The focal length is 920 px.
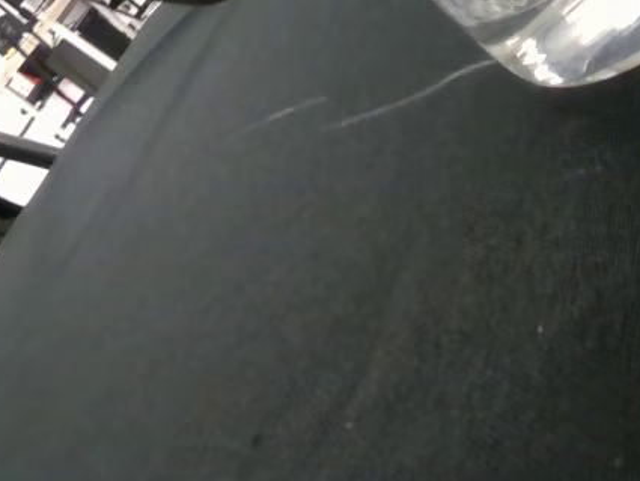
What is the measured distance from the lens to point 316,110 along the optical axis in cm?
24.5

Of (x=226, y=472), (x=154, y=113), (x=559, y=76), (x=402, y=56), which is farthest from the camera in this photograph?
(x=154, y=113)

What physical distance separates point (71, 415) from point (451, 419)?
167 millimetres

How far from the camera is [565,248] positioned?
0.395 feet

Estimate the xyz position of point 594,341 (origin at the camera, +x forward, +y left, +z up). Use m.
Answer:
(0.105, -0.032, -0.012)

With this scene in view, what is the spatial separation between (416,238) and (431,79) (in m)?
0.051

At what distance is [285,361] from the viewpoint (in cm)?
16.9

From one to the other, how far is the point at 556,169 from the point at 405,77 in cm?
7.9

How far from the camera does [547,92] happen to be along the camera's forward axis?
0.489 ft

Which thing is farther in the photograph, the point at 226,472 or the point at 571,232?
the point at 226,472

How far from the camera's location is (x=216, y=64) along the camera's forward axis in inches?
15.88

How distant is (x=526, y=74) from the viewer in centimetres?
14.2

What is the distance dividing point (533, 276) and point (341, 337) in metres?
0.044

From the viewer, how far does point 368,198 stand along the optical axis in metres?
0.183

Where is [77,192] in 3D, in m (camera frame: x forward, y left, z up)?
(0.502, 0.129, 0.026)

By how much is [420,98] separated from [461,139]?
0.030 m

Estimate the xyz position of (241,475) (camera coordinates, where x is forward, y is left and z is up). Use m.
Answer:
(0.156, 0.013, -0.040)

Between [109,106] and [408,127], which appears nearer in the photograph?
[408,127]

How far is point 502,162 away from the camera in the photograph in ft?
0.484

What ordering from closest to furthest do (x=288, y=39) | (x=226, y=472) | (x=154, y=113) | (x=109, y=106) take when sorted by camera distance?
1. (x=226, y=472)
2. (x=288, y=39)
3. (x=154, y=113)
4. (x=109, y=106)

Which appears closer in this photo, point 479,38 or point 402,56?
point 479,38

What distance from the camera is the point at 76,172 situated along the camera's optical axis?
1.810ft

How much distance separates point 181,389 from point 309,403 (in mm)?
59
